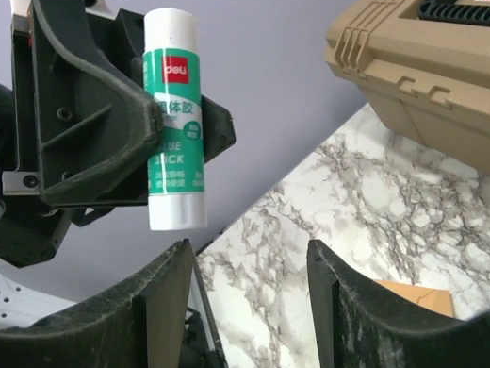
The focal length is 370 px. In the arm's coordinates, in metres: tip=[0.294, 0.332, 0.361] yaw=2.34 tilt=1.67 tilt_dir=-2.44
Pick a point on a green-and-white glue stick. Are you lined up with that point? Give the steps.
Green-and-white glue stick: pixel (175, 122)
Going straight down, the gripper lands at: (248, 248)
Offset right in the picture ≈ 0.012 m, ignoring height (the point only appears left of the landing spot because of the viewpoint)
Offset up in the picture ≈ 0.008 m
Picture right, in the arm's axes = (cos(yaw), sin(yaw)) = (cos(2.34), sin(2.34)) = (-0.696, 0.718)
Picture up, in the arm's axes = (-sin(yaw), cos(yaw)) = (-0.718, -0.696)
Move = offset right · picture right + offset up · picture up = 0.012 · (-0.696, 0.718) + 0.008 · (-0.718, -0.696) = (-0.014, 0.003) m
New position = tip + move = (0.294, 0.332) + (-0.014, 0.003) = (0.280, 0.335) m
Length of the move = √((-0.014)² + 0.003²) = 0.014 m
Lined up (within 0.02 m)? 0.014 < 0.02, so yes
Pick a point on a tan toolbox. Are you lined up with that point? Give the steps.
Tan toolbox: pixel (467, 37)
Going straight down, the gripper lands at: (248, 248)
Offset right in the picture ≈ 0.159 m
Offset up in the picture ≈ 0.247 m
Picture right, in the arm's axes = (cos(yaw), sin(yaw)) = (cos(2.34), sin(2.34)) = (-0.696, 0.718)
Picture up, in the arm's axes = (-sin(yaw), cos(yaw)) = (-0.718, -0.696)
Move = offset right · picture right + offset up · picture up = 0.159 · (-0.696, 0.718) + 0.247 · (-0.718, -0.696) = (-0.288, -0.058) m
New position = tip + move = (0.294, 0.332) + (-0.288, -0.058) = (0.006, 0.274) m
Length of the move = √((-0.288)² + (-0.058)²) = 0.294 m
Lined up (within 0.02 m)? 0.294 ≥ 0.02, so no
